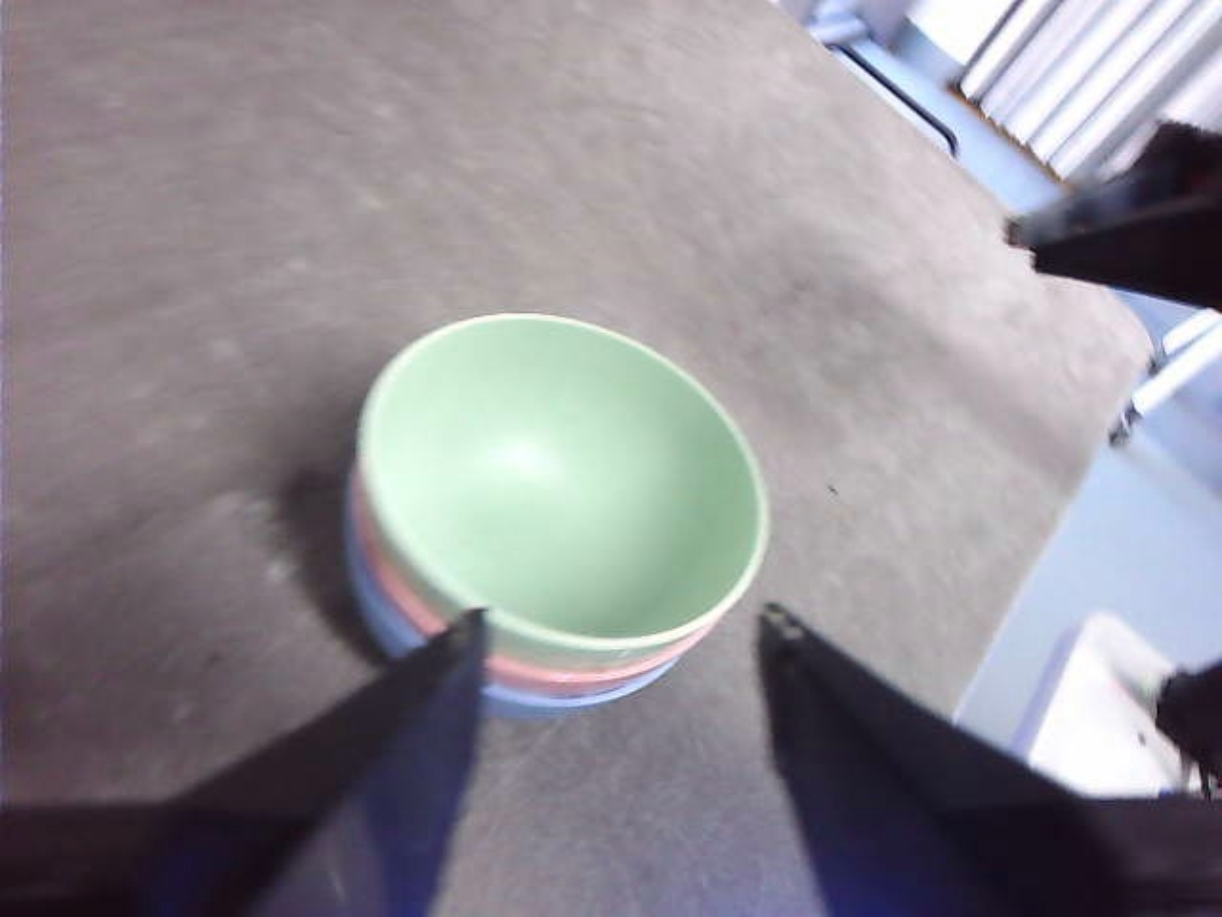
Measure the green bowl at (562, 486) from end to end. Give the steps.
Real span ≈ 14.7 cm
Opposite edges: (363, 487), (762, 487)
Apparent span = 762 − 363 = 399 px
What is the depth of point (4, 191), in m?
0.42
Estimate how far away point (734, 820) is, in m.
0.38
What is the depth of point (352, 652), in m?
0.36
